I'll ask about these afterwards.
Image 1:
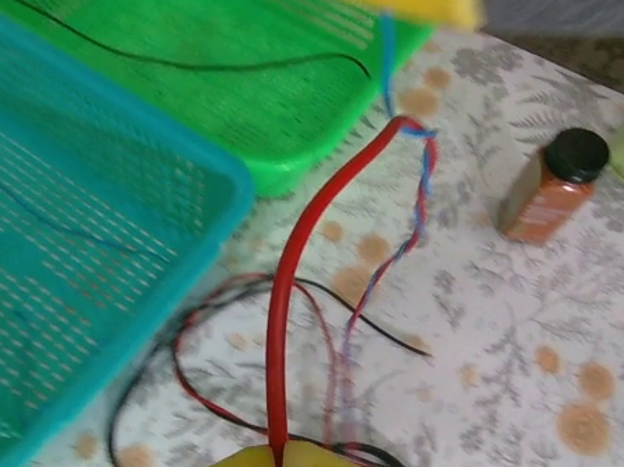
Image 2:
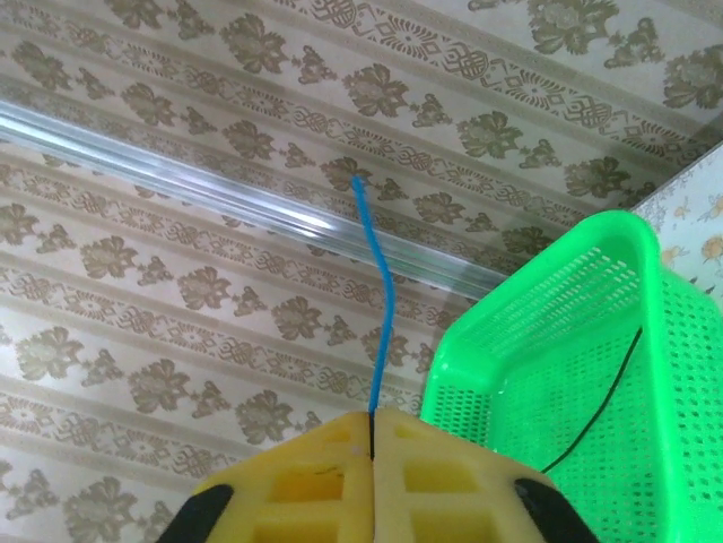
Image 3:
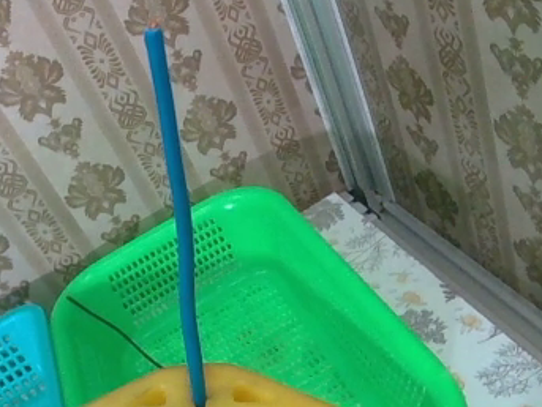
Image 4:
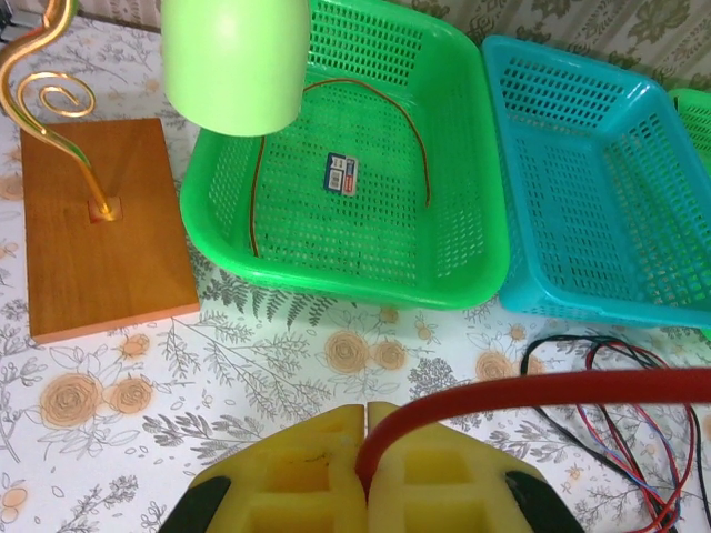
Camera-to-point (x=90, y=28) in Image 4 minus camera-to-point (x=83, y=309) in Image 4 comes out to 16.1 cm.
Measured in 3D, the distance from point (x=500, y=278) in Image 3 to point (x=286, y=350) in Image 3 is 22.9 cm.
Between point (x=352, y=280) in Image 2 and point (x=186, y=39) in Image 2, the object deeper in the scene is point (x=352, y=280) in Image 2.
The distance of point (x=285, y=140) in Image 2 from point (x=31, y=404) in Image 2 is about 43.0 cm.
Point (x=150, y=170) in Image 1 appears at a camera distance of 43.1 cm.
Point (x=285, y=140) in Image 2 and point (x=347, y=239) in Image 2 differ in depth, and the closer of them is point (x=285, y=140) in Image 2.
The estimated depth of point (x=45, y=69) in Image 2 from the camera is 55.1 cm.
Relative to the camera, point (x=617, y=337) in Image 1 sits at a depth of 45.6 cm.
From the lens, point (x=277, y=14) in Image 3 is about 64.5 cm away.
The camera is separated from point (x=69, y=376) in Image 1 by 39.7 cm.
